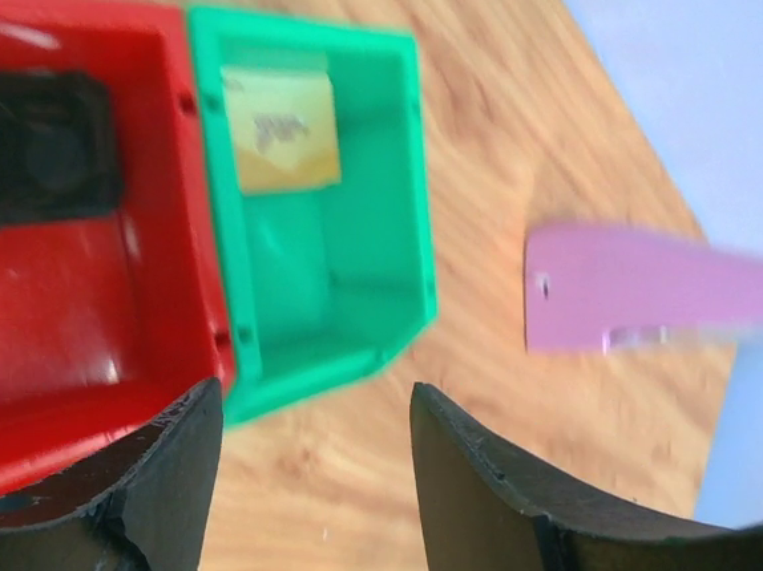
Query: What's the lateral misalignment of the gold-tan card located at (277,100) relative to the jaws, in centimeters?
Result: 2.1 to the left
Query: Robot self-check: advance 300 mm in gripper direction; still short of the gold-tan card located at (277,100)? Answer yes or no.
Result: No.
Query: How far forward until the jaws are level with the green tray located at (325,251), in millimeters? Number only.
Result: 173
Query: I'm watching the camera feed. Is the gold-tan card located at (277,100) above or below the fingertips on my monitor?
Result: Above.
